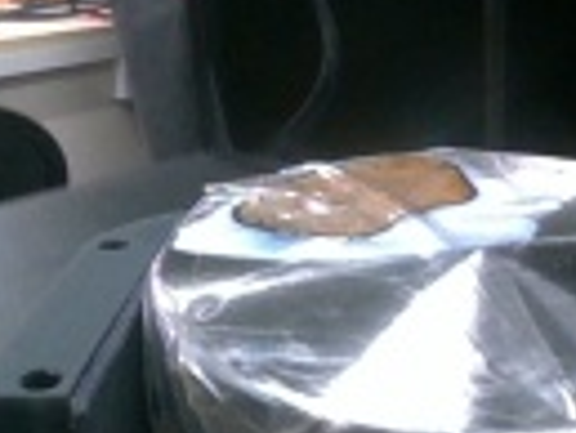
The spot at pixel column 421, row 292 lies at roughly 0.083 meters from the camera.
The spot at pixel column 359, row 399 lies at roughly 0.068 meters from the camera.
The spot at pixel column 564, row 323 lies at roughly 0.077 meters from the camera.
The spot at pixel column 296, row 386 lies at roughly 0.070 meters from the camera.
The spot at pixel column 457, row 417 lies at roughly 0.066 meters from the camera.
The spot at pixel column 377, row 399 lies at roughly 0.068 meters from the camera.
